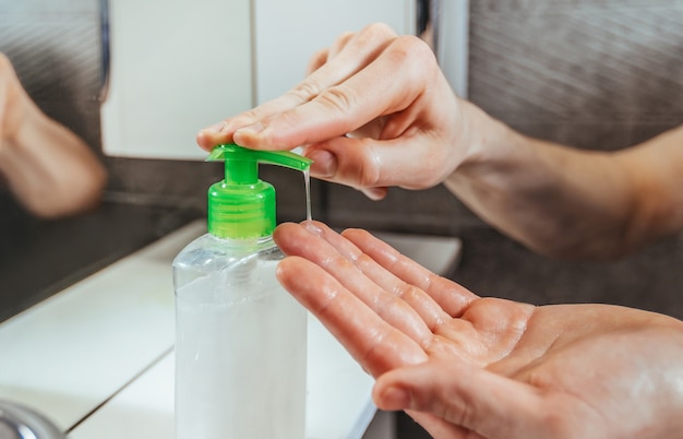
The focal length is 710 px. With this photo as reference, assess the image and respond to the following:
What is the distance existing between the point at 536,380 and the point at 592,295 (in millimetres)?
869

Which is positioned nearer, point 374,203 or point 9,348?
point 9,348

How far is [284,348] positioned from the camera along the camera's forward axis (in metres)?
0.51

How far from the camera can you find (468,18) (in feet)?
3.75

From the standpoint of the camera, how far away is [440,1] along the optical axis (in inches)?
43.0

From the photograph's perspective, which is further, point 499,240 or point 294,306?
point 499,240

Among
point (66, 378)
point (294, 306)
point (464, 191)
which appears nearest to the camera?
point (294, 306)

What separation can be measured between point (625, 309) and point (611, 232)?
689mm

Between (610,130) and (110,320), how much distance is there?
32.6 inches

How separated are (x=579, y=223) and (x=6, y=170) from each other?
35.6 inches

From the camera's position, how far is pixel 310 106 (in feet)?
1.79

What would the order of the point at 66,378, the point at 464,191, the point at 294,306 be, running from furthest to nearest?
the point at 464,191, the point at 66,378, the point at 294,306

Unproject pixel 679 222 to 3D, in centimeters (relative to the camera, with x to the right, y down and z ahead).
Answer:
(56, 0, 118)

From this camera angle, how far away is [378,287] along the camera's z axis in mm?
500

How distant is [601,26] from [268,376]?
87 cm

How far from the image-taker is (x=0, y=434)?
48cm

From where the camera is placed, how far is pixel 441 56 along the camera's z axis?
1.12 meters

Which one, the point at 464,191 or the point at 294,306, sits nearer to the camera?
the point at 294,306

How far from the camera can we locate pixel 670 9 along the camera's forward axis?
1096mm

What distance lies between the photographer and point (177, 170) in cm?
91

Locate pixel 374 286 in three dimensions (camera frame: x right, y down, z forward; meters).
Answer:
(0.02, 0.05, 0.50)

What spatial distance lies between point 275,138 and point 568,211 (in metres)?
0.79

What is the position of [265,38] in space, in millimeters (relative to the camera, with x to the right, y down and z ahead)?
(-103, -245, 965)
